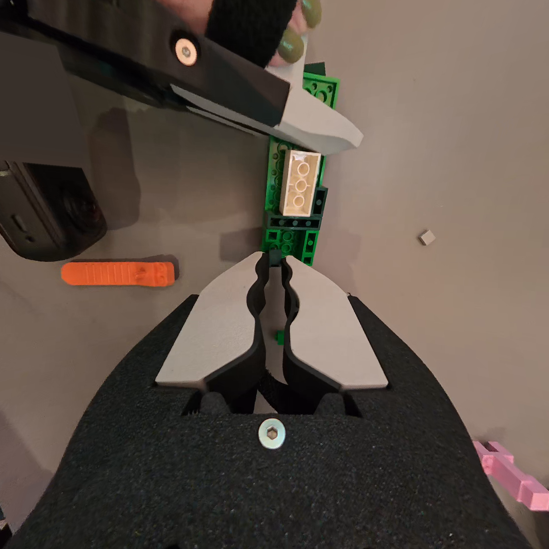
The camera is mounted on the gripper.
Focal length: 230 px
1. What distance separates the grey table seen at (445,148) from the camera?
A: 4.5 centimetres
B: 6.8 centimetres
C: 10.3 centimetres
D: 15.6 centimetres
D
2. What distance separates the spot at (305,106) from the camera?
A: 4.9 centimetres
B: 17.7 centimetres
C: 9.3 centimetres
C
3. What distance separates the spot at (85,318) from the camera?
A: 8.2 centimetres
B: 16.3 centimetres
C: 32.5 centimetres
B
